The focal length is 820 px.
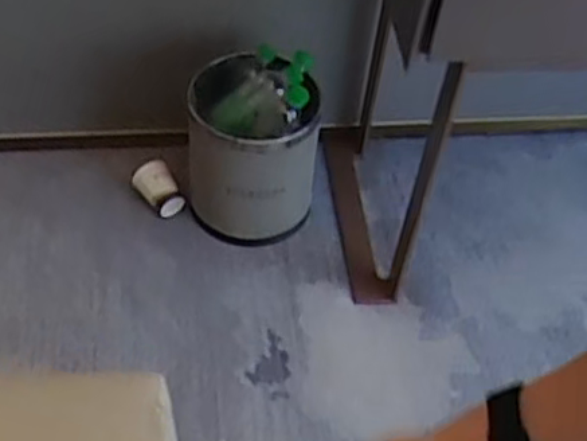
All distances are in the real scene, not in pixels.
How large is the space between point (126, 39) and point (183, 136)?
0.345 m

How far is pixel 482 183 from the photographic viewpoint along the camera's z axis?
1.691m

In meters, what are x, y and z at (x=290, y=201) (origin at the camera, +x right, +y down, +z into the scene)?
(-0.005, -0.036, 1.501)

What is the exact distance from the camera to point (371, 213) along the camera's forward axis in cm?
165.3

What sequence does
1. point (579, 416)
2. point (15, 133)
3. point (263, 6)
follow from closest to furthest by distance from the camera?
point (579, 416), point (263, 6), point (15, 133)

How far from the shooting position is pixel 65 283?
4.622ft

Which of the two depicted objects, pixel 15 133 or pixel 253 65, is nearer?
pixel 253 65

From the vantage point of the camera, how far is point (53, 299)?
1368 millimetres

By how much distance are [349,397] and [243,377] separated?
0.177 meters

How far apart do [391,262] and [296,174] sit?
10.71 inches

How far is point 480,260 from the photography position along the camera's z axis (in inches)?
60.75

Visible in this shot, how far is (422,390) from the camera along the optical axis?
1367 mm

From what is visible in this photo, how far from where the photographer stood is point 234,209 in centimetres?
149.3

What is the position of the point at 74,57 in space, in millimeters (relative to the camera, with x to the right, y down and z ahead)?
(-392, -292, 1458)

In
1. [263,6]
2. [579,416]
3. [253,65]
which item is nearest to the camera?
[579,416]

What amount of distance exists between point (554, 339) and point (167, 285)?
0.688 metres

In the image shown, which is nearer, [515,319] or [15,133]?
[515,319]

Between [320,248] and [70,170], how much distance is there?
0.514 meters

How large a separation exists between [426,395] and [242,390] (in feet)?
0.988

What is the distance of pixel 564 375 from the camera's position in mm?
565

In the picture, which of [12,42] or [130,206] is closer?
[12,42]

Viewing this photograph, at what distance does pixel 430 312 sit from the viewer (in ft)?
4.825

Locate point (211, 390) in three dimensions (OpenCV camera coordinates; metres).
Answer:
(-0.134, 0.278, 1.340)
